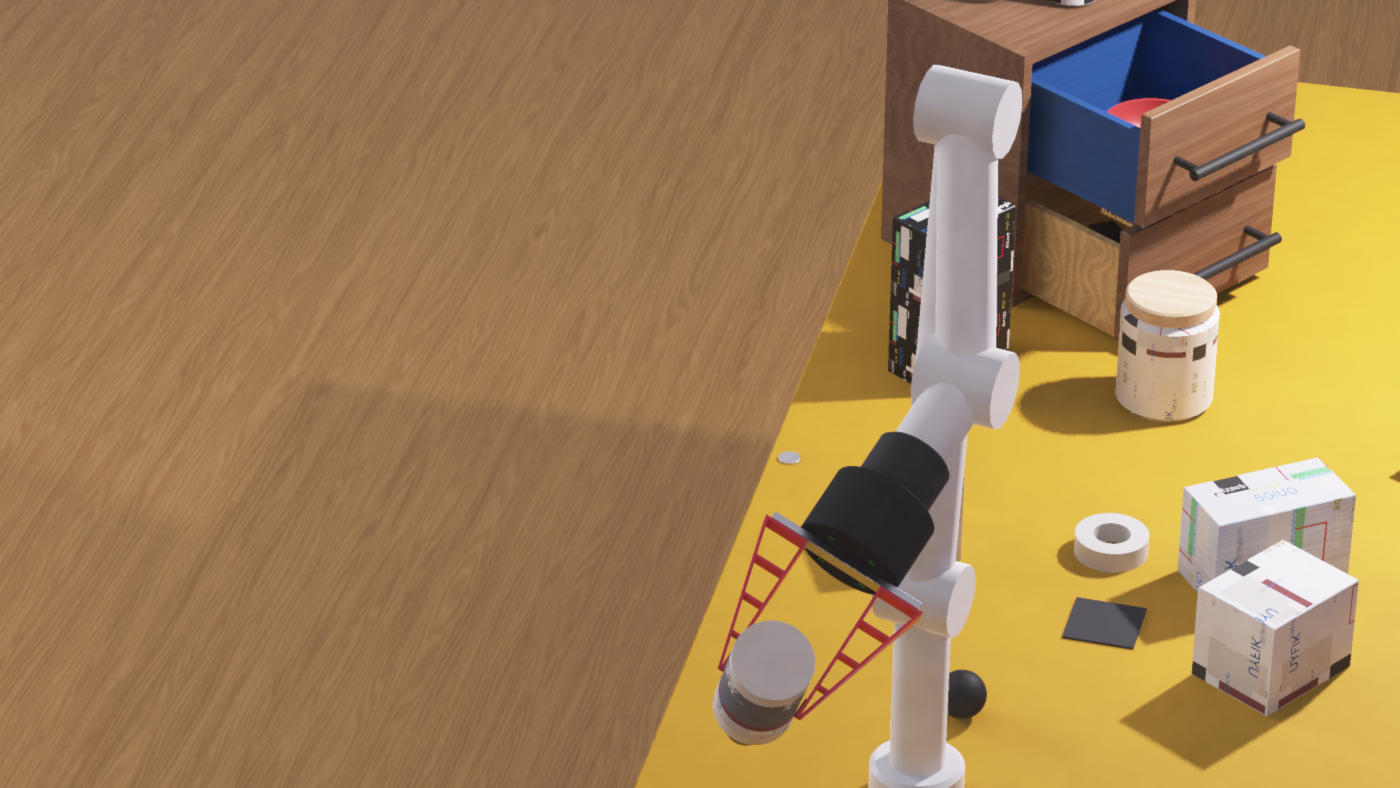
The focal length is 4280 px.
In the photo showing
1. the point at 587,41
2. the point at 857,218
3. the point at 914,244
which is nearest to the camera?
the point at 914,244

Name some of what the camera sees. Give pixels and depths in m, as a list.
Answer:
- ball (965, 694): 3.411 m

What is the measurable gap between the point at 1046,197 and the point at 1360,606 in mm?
639

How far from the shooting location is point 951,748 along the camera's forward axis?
334.3 cm

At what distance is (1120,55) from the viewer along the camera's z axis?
4015 mm

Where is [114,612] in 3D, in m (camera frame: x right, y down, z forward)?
(-0.695, 0.259, 5.076)

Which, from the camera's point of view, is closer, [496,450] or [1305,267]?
[1305,267]

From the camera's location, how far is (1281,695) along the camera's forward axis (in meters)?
3.442

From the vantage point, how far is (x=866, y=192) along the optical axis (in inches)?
234.68

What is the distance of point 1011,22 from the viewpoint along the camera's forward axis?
154.10 inches

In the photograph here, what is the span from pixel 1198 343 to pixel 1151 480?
0.134m

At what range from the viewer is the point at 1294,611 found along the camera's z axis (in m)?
3.416

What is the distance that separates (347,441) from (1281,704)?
216.6 centimetres

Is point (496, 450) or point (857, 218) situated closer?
point (496, 450)

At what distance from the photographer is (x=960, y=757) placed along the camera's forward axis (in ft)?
10.942

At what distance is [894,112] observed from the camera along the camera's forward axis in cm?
401.8

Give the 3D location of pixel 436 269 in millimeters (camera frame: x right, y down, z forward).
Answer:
(-356, -168, 5773)

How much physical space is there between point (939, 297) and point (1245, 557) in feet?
1.950
